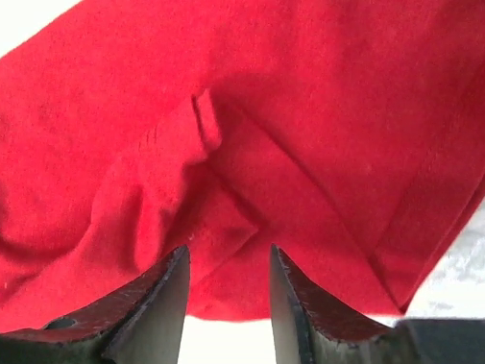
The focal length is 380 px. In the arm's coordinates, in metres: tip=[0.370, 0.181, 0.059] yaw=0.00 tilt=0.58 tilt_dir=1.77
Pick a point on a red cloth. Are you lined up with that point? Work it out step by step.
Red cloth: pixel (330, 120)
Where the gripper would land: (240, 225)
Offset right in the image ≈ 0.040 m
Offset up in the image ≈ 0.049 m
Image right, in the arm's axes = (cos(yaw), sin(yaw)) = (cos(0.00), sin(0.00)) = (1.000, 0.000)
Image up, in the arm's axes = (-sin(yaw), cos(yaw)) = (0.000, 1.000)
Move = offset right * image right + offset up * image up = 0.040 * (1.000, 0.000) + 0.049 * (0.000, 1.000) = (0.040, 0.049) m
Target = tip + move = (0.370, 0.181) + (0.040, 0.049) = (0.410, 0.230) m
Distance to move = sqrt(0.040^2 + 0.049^2) = 0.063 m
Lined up (within 0.02 m)? 0.063 >= 0.02, so no
